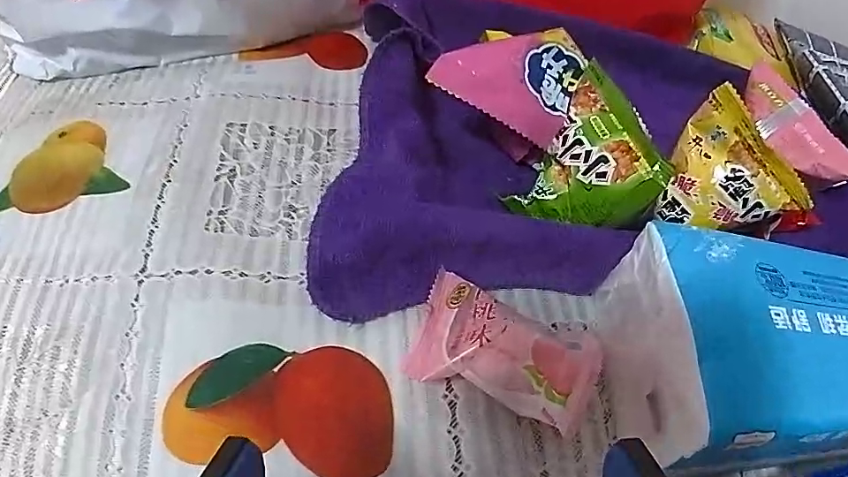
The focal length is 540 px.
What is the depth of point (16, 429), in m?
0.155
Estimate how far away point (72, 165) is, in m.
0.227
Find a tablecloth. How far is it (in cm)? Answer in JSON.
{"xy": [91, 308], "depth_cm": 18.8}
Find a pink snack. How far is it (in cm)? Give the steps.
Position in the image: (506, 361)
Opposite edges: (423, 322), (595, 389)
Span in pixels = sqrt((595 - 423)**2 + (389 - 322)**2) = 185 px
Physical span ~ 6.6 cm
Distance = focal length * physical span / span in pixels = 540 * 6.6 / 185 = 19.3 cm
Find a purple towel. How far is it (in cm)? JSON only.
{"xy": [409, 185], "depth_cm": 20.0}
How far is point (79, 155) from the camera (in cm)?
23.1
